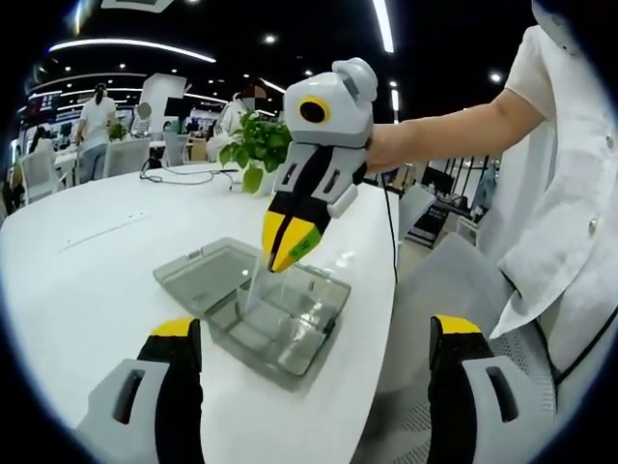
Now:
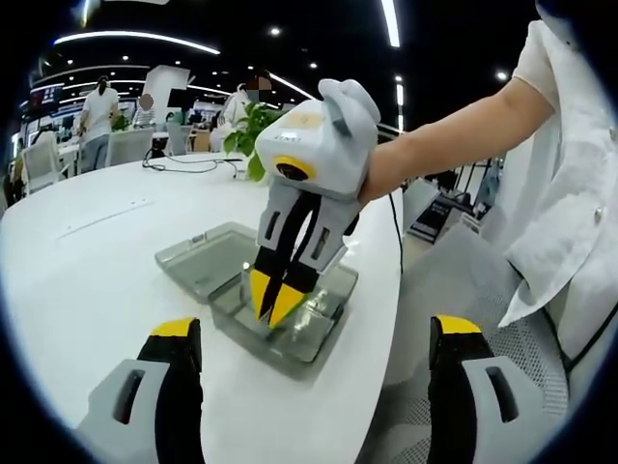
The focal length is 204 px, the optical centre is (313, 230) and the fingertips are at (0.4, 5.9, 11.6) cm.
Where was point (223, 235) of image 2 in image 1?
[219, 250]
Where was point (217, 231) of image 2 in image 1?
[213, 247]
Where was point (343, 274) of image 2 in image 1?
[336, 287]
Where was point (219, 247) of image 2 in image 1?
[215, 263]
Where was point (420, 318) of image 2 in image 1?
[413, 329]
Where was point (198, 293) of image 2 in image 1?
[195, 308]
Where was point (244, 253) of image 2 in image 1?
[240, 268]
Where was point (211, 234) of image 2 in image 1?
[208, 249]
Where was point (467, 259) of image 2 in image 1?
[461, 268]
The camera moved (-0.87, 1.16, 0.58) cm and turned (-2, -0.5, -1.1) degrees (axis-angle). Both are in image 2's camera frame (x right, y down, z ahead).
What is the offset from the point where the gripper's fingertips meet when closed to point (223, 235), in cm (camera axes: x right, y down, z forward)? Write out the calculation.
Match in image 1: (219, 250)
Lens distortion: small
Without the rotation = (219, 250) rotated by (2, 0.5, 1.1) degrees = (221, 241)
Parallax in y = 241 - 235 = 6 px, too small to triangulate
Estimated depth ≈ 31.3 cm
Right of the camera ≈ -14.8 cm
Down from the camera ≈ 0.7 cm
From the fingertips = (right, down, depth) - fingertips = (-14.8, 0.7, 31.3) - (0.4, 5.9, 11.6) = (-15.2, -5.2, 19.7) cm
Between the fingers? no
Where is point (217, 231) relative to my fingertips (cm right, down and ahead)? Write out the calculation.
Match in image 1: (213, 247)
Lens distortion: small
Without the rotation = (213, 247) rotated by (2, 0.5, 1.1) degrees = (215, 238)
Parallax in y = 238 - 231 = 7 px, too small to triangulate
Estimated depth ≈ 30.8 cm
Right of the camera ≈ -15.7 cm
Down from the camera ≈ 0.1 cm
From the fingertips = (right, down, depth) - fingertips = (-15.7, 0.1, 30.8) - (0.4, 5.9, 11.6) = (-16.1, -5.8, 19.2) cm
Between the fingers? no
